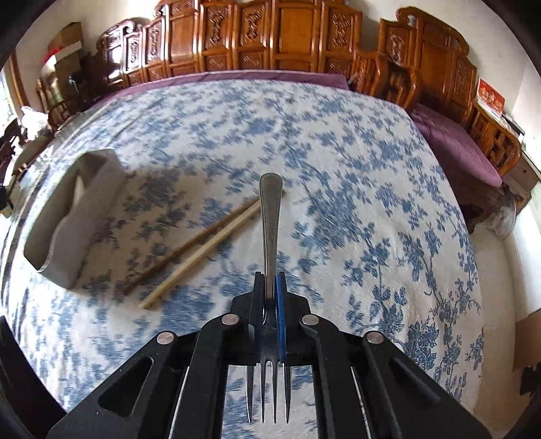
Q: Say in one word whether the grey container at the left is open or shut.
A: Open
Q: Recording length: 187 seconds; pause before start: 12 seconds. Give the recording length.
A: The recording length is 187 seconds.
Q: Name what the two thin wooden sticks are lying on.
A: A blue and white floral tablecloth
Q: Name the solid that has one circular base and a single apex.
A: A cone
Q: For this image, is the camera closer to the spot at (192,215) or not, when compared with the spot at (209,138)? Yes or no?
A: Yes
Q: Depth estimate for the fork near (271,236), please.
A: 0.138 m
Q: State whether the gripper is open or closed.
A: Closed on a utensil
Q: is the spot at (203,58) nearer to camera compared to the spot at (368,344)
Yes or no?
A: No
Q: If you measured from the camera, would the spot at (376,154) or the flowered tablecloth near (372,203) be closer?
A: The flowered tablecloth near (372,203)
